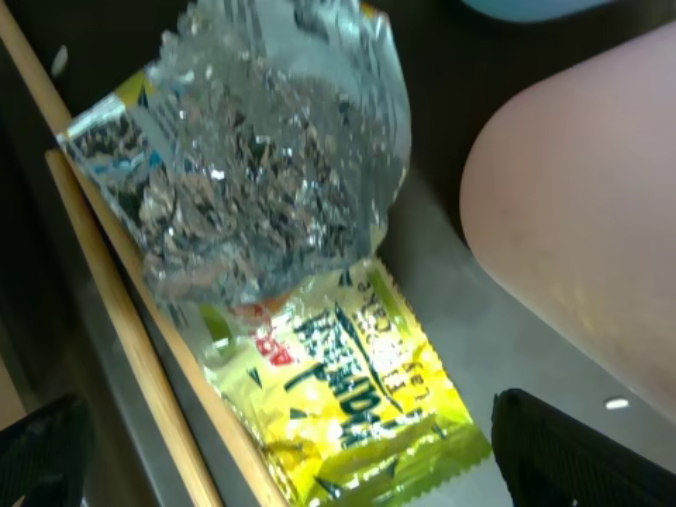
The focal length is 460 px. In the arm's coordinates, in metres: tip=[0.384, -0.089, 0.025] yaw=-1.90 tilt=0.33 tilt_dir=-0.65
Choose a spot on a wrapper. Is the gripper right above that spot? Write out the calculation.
Wrapper: pixel (323, 365)
Spot straight below the gripper: (280, 373)
Error right in the picture ≈ 0.011 m
Error up in the picture ≈ 0.002 m
Picture right, in the arm's axes = (cos(yaw), sin(yaw)) = (cos(-1.90), sin(-1.90)) = (-0.323, -0.946)
Picture up, in the arm's axes = (-sin(yaw), cos(yaw)) = (0.946, -0.323)
Move = error right · picture right + error up · picture up = 0.011 · (-0.323, -0.946) + 0.002 · (0.946, -0.323) = (-0.002, -0.011) m
Goal = tip + move = (0.384, -0.089) + (-0.002, -0.011) = (0.382, -0.100) m
Length of the move = √((-0.002)² + (-0.011)²) = 0.011 m
Lined up (within 0.02 m)? 0.011 < 0.02, so yes
